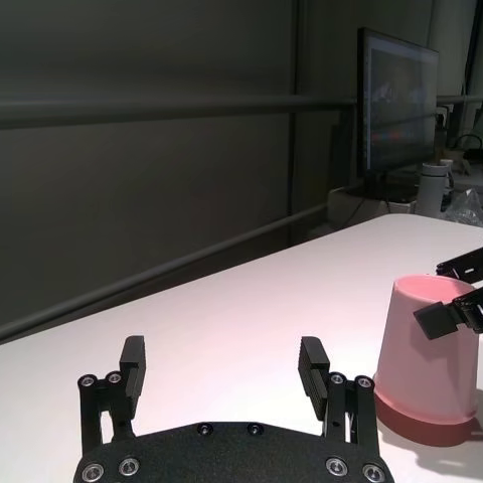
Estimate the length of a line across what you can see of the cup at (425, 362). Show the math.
Actual span ≈ 11.3 cm
Endpoints: (424, 442), (428, 275)
Span in pixels = √((428 - 424)² + (442 - 275)²) = 167 px
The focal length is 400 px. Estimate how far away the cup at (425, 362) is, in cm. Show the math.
Depth = focal length × actual span / span in pixels = 400 × 11.3 / 167 = 27.1 cm
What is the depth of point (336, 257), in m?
0.605
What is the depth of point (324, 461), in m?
0.096
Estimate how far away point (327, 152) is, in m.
1.656
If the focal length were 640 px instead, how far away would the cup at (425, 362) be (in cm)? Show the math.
Depth = focal length × actual span / span in pixels = 640 × 11.3 / 167 = 43.3 cm
